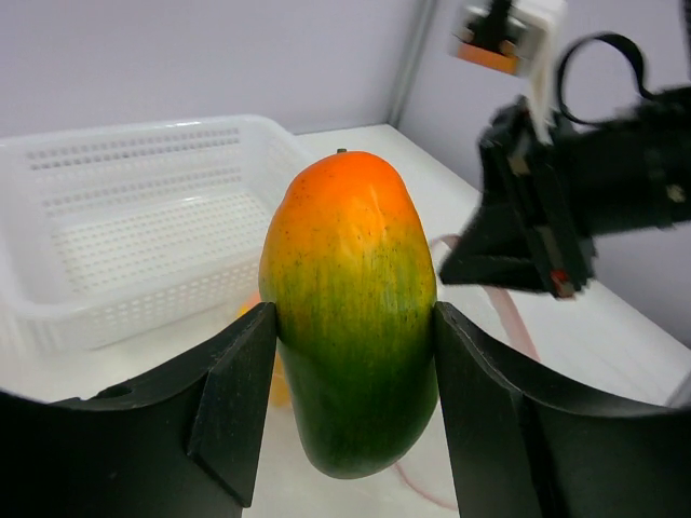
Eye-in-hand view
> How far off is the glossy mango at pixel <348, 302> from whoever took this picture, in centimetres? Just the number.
13.0
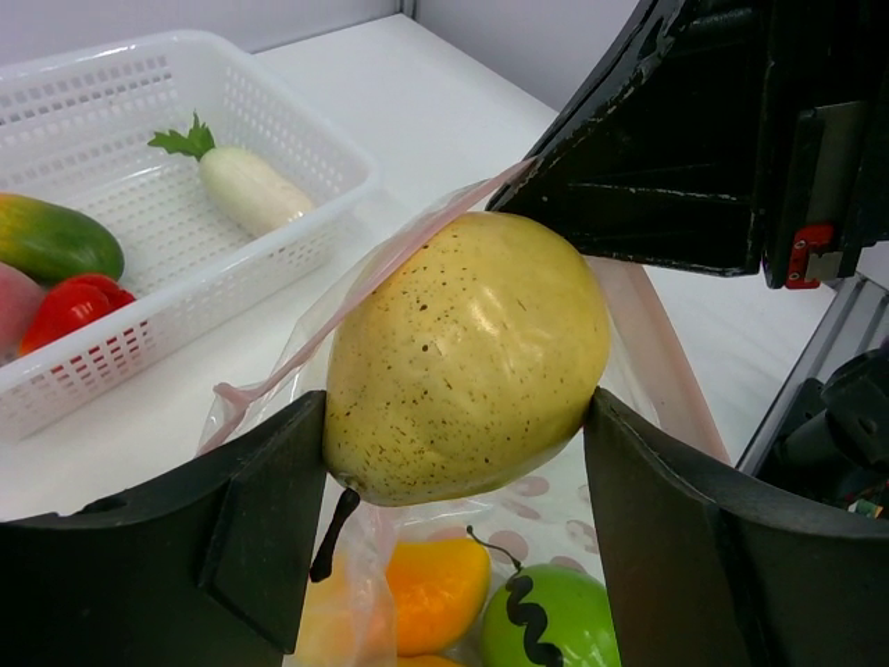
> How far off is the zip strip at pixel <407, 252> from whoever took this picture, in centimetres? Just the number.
13.0
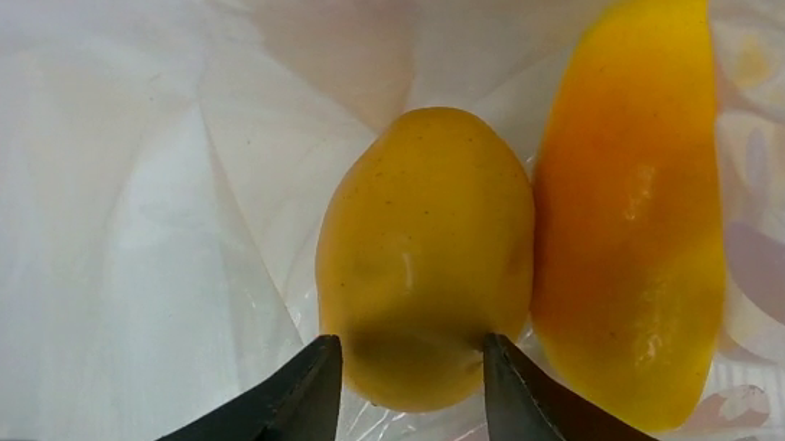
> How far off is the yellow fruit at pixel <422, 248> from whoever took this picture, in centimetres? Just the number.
13.5
